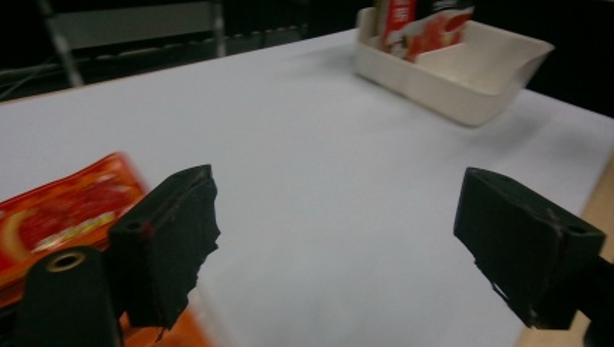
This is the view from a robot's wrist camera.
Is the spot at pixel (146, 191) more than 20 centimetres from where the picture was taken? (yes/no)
yes
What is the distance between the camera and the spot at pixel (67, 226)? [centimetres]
22.3 centimetres
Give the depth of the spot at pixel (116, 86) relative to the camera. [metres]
0.408 metres
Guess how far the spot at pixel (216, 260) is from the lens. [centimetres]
22.7 centimetres
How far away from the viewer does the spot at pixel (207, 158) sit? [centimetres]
31.4 centimetres
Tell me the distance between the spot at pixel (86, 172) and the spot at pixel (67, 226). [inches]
1.9 inches
